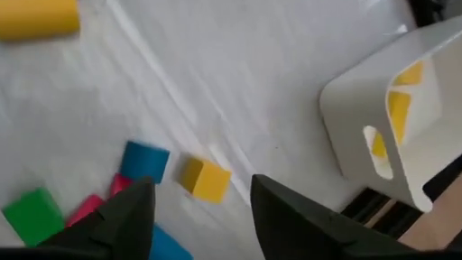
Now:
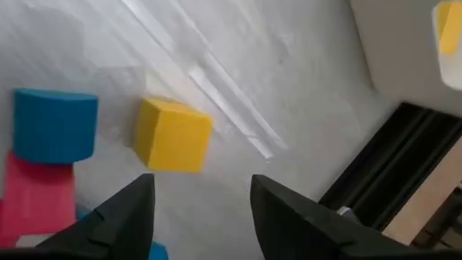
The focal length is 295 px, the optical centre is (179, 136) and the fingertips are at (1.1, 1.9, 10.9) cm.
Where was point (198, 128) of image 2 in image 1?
[223, 176]
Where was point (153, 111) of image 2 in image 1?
[199, 163]
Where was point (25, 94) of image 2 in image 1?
[132, 142]
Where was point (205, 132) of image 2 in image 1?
[226, 180]
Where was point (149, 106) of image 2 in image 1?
[196, 161]
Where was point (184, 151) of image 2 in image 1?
[214, 188]
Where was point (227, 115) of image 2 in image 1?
[239, 174]
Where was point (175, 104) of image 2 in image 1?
[211, 162]
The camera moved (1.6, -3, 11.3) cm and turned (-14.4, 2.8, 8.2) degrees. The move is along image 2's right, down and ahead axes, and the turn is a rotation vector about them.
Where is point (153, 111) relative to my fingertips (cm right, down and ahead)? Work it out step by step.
Same point in image 1: (199, 163)
Lens distortion: small
Without the rotation = (199, 163) rotated by (14.4, -2.8, -8.2) degrees = (183, 87)
Disparity in x = 183 - 153 = 30 px
Pixels from centre = 183 - 179 = 4 px
Depth = (focal length * move right - pixels from centre * move ahead) / disparity = (295 * 1.6 - 4 * 11.3) / 30 = (472 - 45.2) / 30 = 426.8 / 30 = 14.2 cm
Right of the camera = (x - centre x) * depth / focal length = (153 - 179) * 14.2 / 295 = -1.3 cm
Down from the camera = (y - centre y) * depth / focal length = (111 - 136) * 14.2 / 295 = -1.2 cm
Offset = (right, down, depth) - fingertips = (-1.3, -1.2, 14.2) - (1.1, 1.9, 10.9) = (-2.4, -3.1, 3.3) cm
Is that point where the fingertips would close? no
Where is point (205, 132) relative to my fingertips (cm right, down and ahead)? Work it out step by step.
Same point in image 1: (226, 180)
Lens distortion: small
Without the rotation = (226, 180) rotated by (14.4, -2.8, -8.2) degrees = (212, 100)
Disparity in y = 100 - 132 = -32 px
Pixels from centre = 100 - 136 = -36 px
Depth = (focal length * move down - pixels from centre * move ahead) / disparity = (295 * (-3) - (-36) * 11.3) / (-32) = (-885 - (-406.8)) / (-32) = -478.2 / (-32) = 14.9 cm
Right of the camera = (x - centre x) * depth / focal length = (205 - 179) * 14.9 / 295 = 1.3 cm
Down from the camera = (y - centre y) * depth / focal length = (132 - 136) * 14.9 / 295 = -0.2 cm
Offset = (right, down, depth) - fingertips = (1.3, -0.2, 14.9) - (1.1, 1.9, 10.9) = (0.2, -2.1, 4.0) cm
Is that point where the fingertips would close? no
